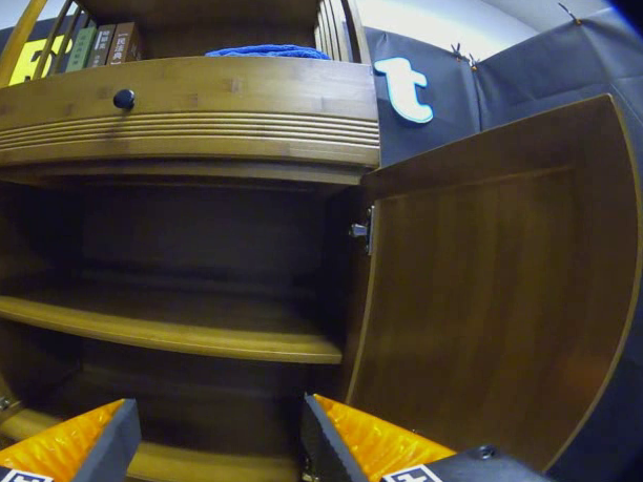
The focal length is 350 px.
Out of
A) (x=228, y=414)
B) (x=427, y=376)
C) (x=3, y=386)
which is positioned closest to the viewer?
(x=427, y=376)

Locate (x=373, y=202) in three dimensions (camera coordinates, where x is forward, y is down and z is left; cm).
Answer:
(36.1, -4.7, -5.8)

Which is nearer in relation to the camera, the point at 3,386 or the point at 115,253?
the point at 3,386

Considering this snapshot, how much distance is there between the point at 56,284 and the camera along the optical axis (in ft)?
1.739

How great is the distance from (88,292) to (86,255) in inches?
7.40

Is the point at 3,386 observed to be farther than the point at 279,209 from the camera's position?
No

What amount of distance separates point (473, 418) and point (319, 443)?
0.117 meters

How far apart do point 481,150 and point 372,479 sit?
0.201 meters

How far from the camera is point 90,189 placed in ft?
2.132

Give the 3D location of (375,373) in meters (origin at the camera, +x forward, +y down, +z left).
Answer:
(0.318, 0.148, -0.063)

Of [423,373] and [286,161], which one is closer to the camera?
[423,373]

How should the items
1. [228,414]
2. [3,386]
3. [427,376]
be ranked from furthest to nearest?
1. [228,414]
2. [3,386]
3. [427,376]

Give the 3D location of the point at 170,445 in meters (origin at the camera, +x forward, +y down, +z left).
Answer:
(0.468, 0.434, 0.244)

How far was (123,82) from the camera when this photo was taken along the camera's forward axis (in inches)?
12.67

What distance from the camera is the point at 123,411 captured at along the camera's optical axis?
109 millimetres

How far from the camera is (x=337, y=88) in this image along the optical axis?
0.367 m

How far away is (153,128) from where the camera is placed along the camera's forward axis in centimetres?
33.1

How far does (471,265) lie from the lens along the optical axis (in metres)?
0.206

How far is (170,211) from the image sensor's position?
698 mm

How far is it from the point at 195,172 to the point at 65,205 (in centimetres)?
46.4

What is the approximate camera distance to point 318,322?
527mm

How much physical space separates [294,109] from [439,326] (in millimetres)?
290

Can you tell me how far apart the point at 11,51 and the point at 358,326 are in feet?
2.440
